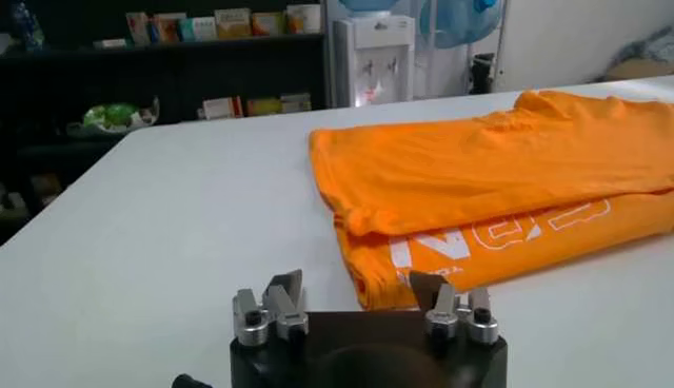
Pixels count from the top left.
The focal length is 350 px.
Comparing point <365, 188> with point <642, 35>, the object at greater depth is point <642, 35>.
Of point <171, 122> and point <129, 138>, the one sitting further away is point <171, 122>.
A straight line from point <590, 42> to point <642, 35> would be 0.3 meters long.
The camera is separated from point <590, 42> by 2.0 meters.
